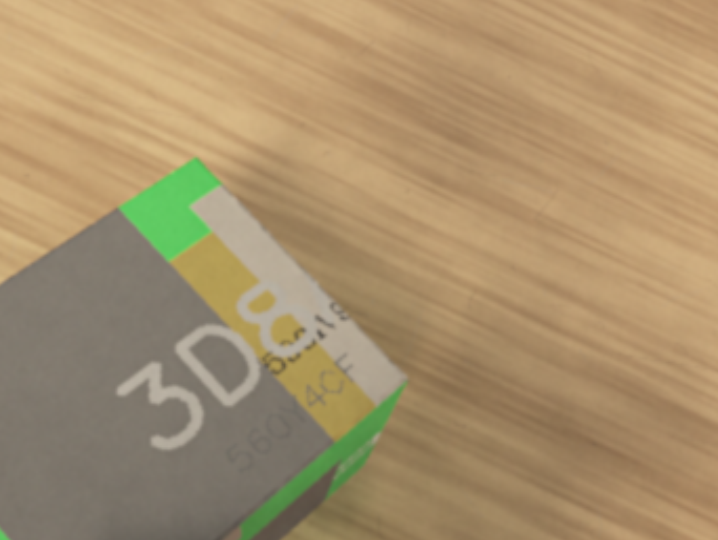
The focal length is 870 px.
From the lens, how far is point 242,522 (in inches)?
5.44

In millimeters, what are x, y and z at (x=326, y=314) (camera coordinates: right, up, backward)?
(-6, -8, -155)

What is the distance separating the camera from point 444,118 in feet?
0.846

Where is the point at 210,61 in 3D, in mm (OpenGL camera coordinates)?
(-41, 58, -256)

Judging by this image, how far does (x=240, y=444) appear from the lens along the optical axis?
143mm

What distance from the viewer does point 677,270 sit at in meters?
0.245

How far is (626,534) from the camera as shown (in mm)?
209

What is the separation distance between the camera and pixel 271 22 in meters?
0.265

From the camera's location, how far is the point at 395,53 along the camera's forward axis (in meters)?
0.266

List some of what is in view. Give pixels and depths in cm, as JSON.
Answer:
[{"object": "box", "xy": [36, 486], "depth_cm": 13.7}]

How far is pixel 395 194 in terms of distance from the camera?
24.4 centimetres
